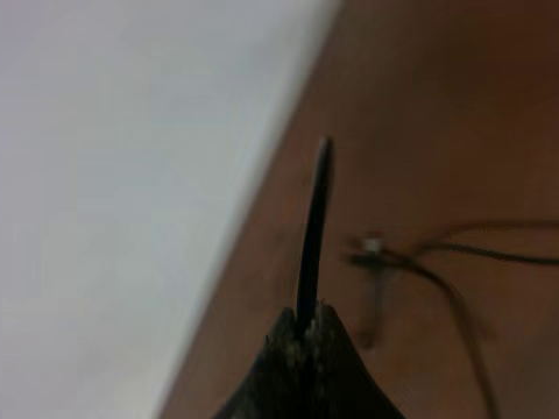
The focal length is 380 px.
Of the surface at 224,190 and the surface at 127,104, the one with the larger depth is the surface at 224,190.
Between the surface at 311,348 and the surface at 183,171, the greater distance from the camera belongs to the surface at 183,171.
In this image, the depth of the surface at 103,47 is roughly 340 millimeters.
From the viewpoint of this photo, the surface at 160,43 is 365 millimeters away.
